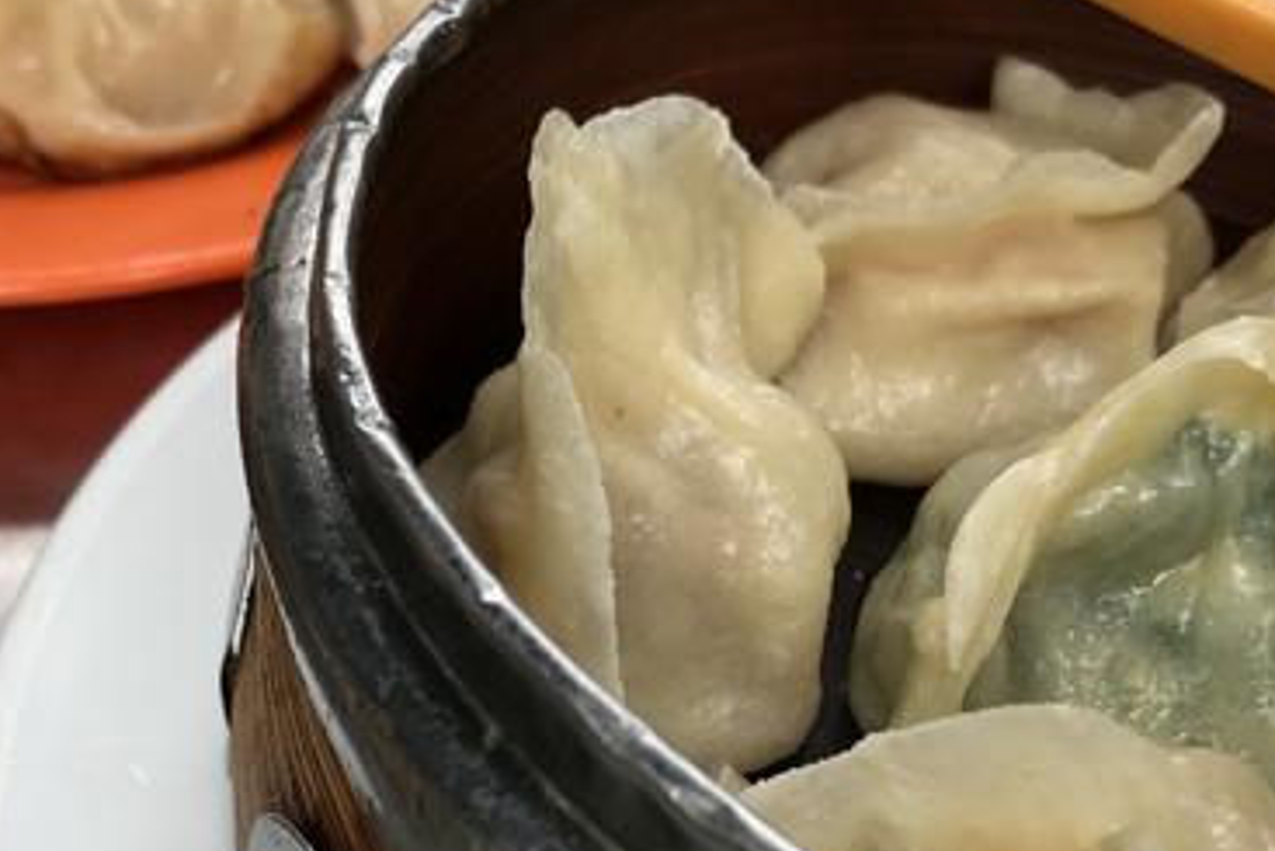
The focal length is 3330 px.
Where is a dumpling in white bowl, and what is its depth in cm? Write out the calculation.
Position in the image: (665, 432)
Opposite edges: (623, 112), (706, 765)
Span in the image = sqrt((706 - 623)**2 + (765 - 112)**2) = 658 px
Real span ~ 5.9 cm
Depth = focal length * real span / span in the image = 3330 * 5.9 / 658 = 29.9 cm
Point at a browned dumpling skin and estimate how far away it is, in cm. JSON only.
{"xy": [105, 22], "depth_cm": 42.1}
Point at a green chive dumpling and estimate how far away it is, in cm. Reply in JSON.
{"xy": [1221, 578], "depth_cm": 29.3}
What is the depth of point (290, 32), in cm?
42.1
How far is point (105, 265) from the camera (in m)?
0.38
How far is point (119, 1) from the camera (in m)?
0.42
